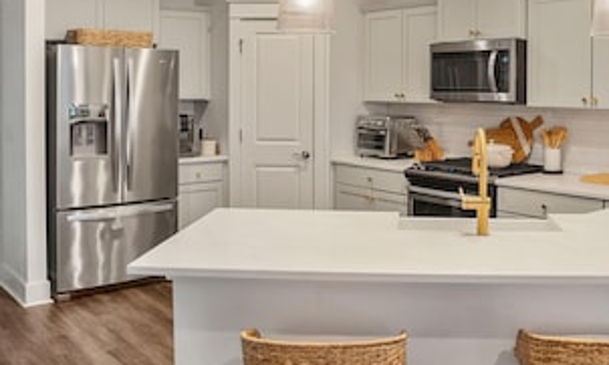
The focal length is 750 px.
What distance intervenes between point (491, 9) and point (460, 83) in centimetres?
55

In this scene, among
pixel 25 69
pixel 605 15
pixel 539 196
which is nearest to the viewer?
pixel 605 15

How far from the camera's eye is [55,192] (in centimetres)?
529

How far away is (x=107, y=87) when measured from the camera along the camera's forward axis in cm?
531

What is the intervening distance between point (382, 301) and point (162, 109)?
335 centimetres

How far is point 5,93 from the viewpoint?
18.4 ft

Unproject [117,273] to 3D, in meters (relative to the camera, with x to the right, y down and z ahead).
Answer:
(-1.31, 0.64, 5.57)

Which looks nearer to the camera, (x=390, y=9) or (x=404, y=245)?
(x=404, y=245)

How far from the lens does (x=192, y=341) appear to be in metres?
2.71

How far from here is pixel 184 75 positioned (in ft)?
20.2

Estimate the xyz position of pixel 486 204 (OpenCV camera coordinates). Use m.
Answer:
(0.70, 0.09, 2.84)

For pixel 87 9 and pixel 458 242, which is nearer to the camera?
pixel 458 242

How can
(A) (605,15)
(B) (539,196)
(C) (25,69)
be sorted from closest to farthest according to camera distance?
(A) (605,15) < (B) (539,196) < (C) (25,69)

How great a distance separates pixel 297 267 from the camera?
2.41 metres

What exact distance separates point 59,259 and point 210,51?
2.04m

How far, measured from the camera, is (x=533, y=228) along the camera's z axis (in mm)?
2963

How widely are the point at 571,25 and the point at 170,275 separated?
312cm

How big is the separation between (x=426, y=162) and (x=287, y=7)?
105 inches

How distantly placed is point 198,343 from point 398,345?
780mm

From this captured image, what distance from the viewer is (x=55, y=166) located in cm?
526

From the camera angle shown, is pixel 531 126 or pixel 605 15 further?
pixel 531 126

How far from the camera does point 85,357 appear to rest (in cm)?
422

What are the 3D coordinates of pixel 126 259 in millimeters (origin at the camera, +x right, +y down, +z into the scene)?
(-1267, 545, 5595)
